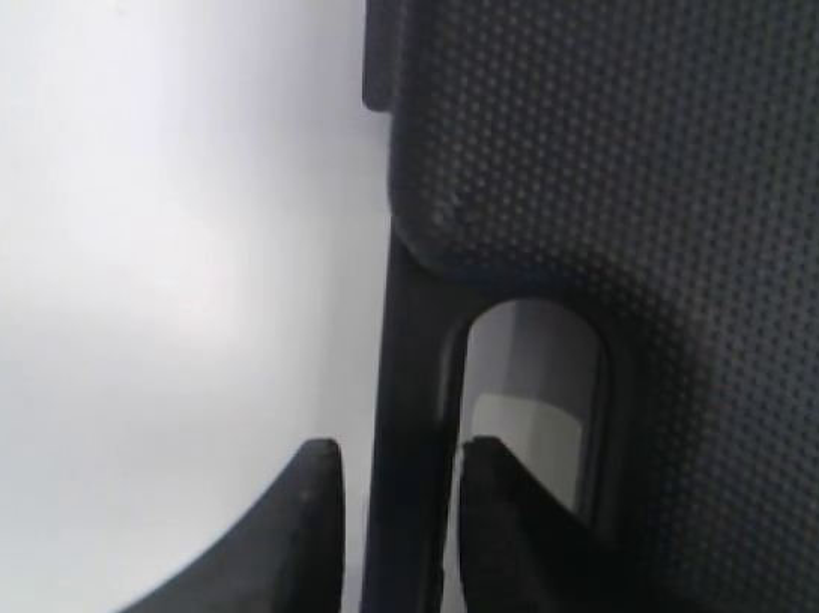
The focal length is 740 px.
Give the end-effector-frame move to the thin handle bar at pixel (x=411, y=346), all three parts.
Shift 0.1 cm right, 2.6 cm up and 1.1 cm forward.
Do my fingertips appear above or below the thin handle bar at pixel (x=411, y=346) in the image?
The fingertips appear below the thin handle bar at pixel (x=411, y=346) in the image.
